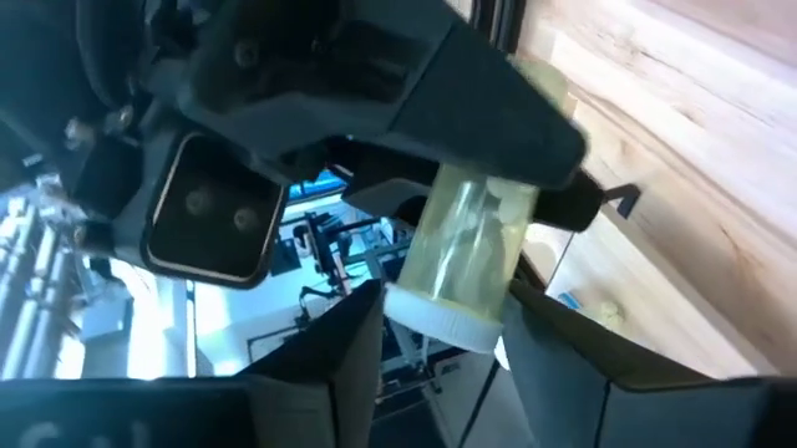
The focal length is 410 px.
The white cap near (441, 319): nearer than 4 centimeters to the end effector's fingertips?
Yes
